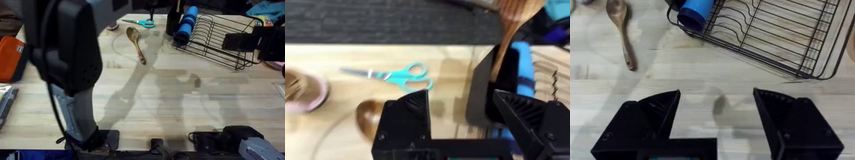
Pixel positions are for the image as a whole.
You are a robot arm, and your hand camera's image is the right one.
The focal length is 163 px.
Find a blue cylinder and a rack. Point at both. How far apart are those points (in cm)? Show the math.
Blue cylinder: pixel (694, 13), depth ≈ 39.6 cm
Rack: pixel (779, 36), depth ≈ 45.5 cm
Offset in the image plane ≈ 23.3 cm
Depth offset = 45.5 - 39.6 = 5.9 cm
Distance = sqrt(offset in the image plane^2 + depth offset^2) = sqrt(23.3^2 + 5.9^2) = 24.0 cm
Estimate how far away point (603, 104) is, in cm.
48.4
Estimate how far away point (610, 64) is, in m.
0.50
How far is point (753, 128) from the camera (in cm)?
42.4
